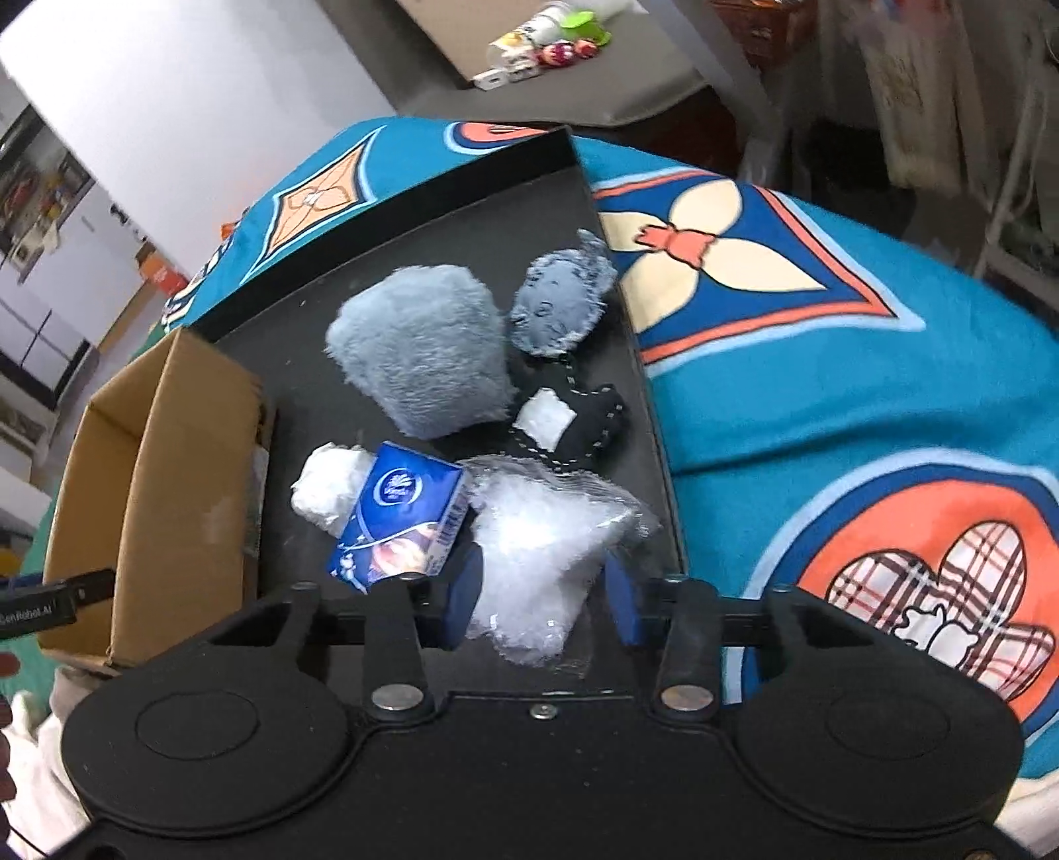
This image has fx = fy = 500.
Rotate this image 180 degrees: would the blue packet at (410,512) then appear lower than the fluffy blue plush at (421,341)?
no
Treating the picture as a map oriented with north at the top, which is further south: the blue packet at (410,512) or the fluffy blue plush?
the blue packet
